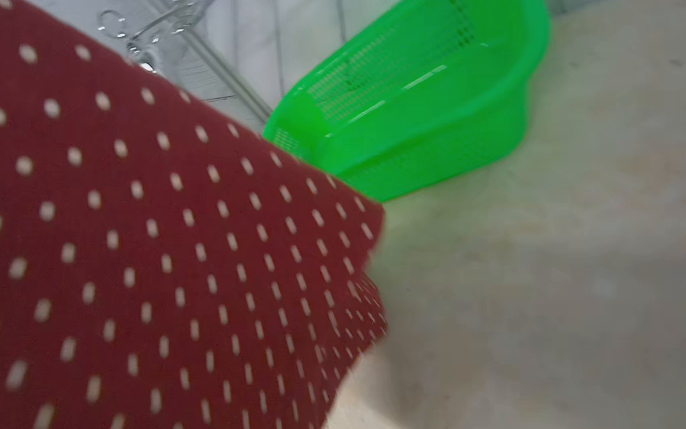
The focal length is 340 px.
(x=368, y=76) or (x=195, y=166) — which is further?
(x=368, y=76)

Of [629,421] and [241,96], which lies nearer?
[629,421]

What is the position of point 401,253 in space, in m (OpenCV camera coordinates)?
(0.058, 0.039, 0.358)

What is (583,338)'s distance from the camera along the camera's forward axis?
0.770 ft

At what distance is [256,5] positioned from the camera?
0.600 meters

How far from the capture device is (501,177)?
13.24 inches

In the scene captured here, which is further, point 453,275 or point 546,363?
point 453,275

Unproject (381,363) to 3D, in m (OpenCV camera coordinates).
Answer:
(0.033, 0.127, 0.304)

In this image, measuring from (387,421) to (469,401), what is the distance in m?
0.068

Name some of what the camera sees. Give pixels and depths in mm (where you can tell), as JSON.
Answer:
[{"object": "green basket", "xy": [428, 100], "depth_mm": 459}, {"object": "fabric", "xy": [62, 242]}]

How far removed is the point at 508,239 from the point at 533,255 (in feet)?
0.075

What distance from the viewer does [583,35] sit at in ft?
1.200

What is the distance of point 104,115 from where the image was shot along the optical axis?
0.085 meters

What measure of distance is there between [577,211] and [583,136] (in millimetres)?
68

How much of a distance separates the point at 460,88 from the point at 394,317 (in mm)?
267

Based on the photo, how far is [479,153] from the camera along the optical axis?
1.092ft

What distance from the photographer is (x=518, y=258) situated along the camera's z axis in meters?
0.286

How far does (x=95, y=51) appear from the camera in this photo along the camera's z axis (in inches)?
3.35
